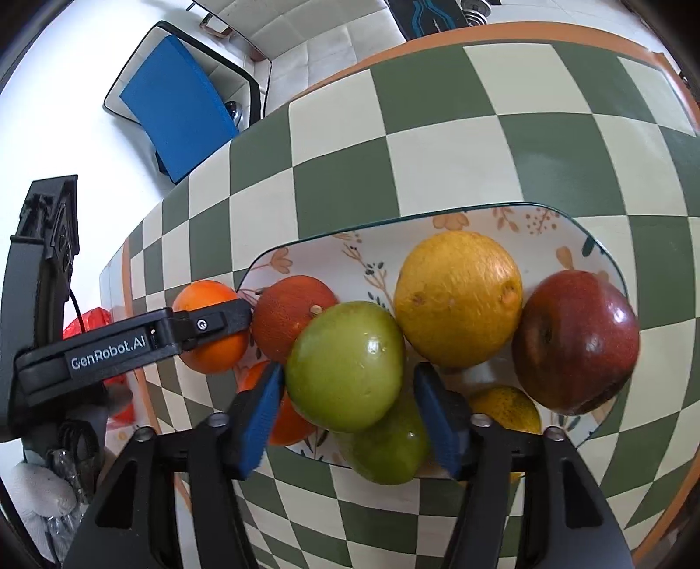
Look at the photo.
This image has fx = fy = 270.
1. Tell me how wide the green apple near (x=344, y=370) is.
48 mm
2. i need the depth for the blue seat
497 mm
